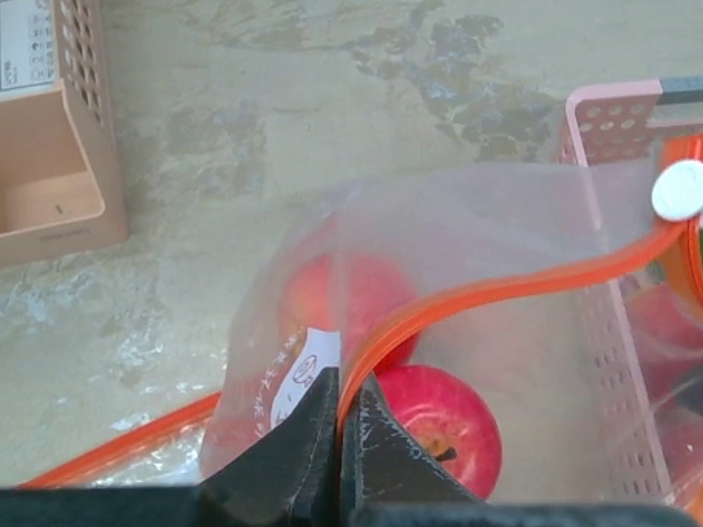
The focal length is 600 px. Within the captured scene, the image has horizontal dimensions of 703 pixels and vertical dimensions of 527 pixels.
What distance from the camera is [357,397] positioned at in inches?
4.89

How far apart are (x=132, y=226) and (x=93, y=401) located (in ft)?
0.40

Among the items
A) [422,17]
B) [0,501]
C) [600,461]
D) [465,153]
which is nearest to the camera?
[0,501]

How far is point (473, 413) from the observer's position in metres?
0.27

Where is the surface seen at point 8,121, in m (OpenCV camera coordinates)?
(-0.209, -0.087, 0.376)

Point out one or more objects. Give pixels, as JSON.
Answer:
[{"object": "bag", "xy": [496, 257]}]

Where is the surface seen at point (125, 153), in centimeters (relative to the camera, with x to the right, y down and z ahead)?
(-16.5, -8.0, 44.8)

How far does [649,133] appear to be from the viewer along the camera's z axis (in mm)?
407

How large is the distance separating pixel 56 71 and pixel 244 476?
0.35 meters

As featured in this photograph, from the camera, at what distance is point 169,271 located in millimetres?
415

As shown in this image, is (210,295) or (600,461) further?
(210,295)

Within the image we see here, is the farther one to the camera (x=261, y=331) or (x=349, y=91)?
(x=349, y=91)

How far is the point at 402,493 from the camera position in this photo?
0.255 ft

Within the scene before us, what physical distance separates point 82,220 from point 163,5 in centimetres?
21.6

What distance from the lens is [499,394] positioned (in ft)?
1.25

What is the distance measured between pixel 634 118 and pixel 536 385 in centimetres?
18.7

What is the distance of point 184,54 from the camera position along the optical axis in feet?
1.58

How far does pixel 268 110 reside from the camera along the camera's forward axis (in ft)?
1.51
